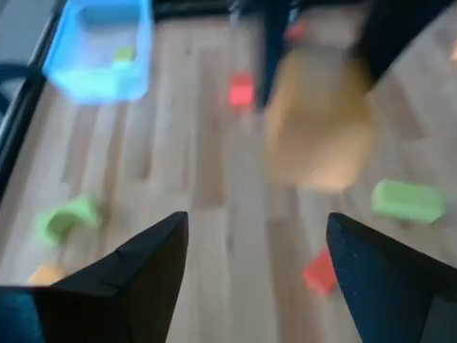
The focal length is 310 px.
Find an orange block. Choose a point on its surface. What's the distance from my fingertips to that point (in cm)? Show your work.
Where the fingertips would meet: at (263, 228), depth ≈ 11.0 cm
Orange block: at (319, 272), depth ≈ 30.2 cm
Forward = object depth - fingertip depth = 30.2 - 11.0 = 19.2 cm
Right of the fingertips ≈ 7.2 cm
Down from the fingertips ≈ 7.7 cm
Distance = √(forward² + right² + down²) = √(19.2² + 7.2² + 7.7²) = 21.9 cm
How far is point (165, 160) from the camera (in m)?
0.395
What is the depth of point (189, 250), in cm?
33.2
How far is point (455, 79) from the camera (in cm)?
44.1
